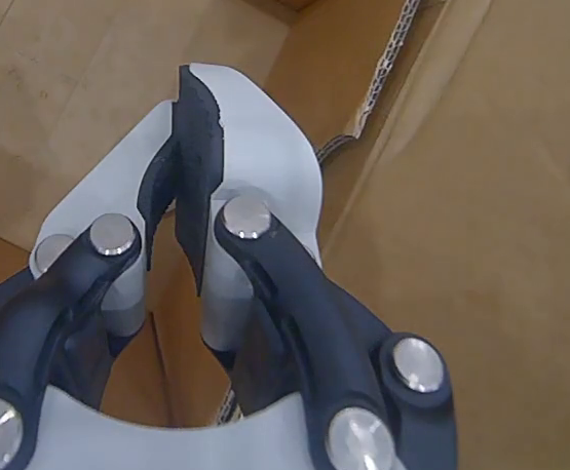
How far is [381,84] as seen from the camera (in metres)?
0.19

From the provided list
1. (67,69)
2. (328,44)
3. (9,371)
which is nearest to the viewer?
(9,371)

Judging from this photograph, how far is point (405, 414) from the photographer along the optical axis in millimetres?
77

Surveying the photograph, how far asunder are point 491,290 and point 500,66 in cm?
7.2

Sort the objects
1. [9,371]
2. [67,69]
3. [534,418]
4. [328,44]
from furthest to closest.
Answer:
[67,69], [328,44], [534,418], [9,371]

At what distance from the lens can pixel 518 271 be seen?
15.3 centimetres

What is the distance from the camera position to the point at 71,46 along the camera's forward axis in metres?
0.28

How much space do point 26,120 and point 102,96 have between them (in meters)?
0.05

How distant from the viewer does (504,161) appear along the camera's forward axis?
0.16 meters

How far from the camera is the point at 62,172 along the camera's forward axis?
0.30m

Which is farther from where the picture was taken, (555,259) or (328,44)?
(328,44)

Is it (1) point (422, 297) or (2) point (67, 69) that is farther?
(2) point (67, 69)

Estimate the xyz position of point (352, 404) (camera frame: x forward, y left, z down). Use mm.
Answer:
(71, -8, 21)

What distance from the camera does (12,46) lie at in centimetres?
26.8

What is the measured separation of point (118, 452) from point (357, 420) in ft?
0.10

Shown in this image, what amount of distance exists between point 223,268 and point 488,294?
94 mm

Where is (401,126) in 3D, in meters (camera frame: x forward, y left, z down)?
(0.186, -0.041, -0.038)

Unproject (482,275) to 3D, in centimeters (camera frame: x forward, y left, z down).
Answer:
(15.9, -5.5, 1.1)

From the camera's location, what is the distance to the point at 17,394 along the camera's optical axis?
0.06 meters

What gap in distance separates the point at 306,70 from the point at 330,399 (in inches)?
8.61

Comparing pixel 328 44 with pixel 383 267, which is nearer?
pixel 383 267

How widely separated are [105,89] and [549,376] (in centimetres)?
26.4

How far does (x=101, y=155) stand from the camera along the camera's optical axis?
30.2cm
